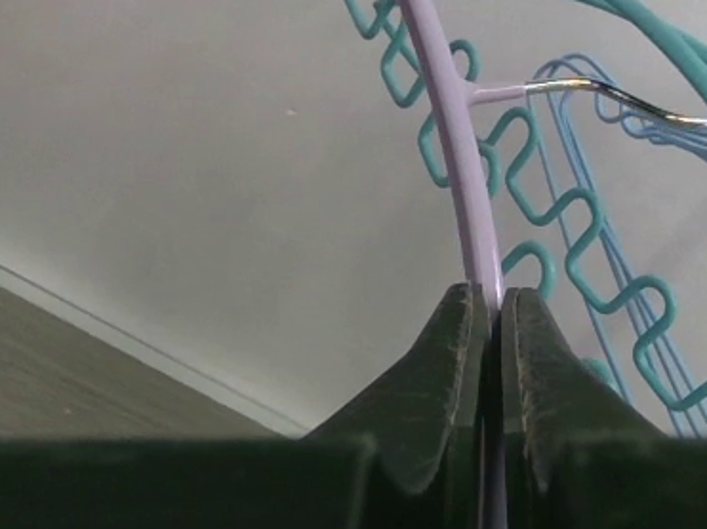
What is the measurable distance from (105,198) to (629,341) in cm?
41.8

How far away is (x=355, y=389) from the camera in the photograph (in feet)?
2.336

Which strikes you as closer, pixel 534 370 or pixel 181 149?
pixel 534 370

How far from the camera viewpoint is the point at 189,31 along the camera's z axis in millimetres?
556

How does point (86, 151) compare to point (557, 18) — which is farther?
point (86, 151)

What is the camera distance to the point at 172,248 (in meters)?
0.653

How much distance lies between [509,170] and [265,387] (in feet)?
0.944

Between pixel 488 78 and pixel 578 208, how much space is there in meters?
0.124

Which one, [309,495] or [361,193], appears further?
[361,193]

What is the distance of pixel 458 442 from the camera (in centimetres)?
8.0

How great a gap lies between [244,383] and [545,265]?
27.2 centimetres

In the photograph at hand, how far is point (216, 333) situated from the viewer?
694 millimetres

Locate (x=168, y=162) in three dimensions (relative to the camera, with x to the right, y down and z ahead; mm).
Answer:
(-127, -73, 614)

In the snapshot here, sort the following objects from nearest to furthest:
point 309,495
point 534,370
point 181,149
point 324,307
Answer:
point 309,495
point 534,370
point 181,149
point 324,307

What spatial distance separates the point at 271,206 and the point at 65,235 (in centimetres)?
15.6

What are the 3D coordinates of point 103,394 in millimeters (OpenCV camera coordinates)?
(-173, 92, 638)

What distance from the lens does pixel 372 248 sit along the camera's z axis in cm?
63.3

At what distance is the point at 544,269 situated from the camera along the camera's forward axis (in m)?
0.607

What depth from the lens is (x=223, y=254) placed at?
0.651 metres

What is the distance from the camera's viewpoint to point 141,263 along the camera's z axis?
0.664 meters

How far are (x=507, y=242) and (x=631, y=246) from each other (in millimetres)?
96

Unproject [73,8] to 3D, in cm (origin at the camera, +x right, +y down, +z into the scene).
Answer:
(-17.6, -16.6, 55.8)

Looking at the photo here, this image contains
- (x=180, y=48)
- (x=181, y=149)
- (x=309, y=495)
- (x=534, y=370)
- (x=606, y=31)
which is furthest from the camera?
(x=181, y=149)
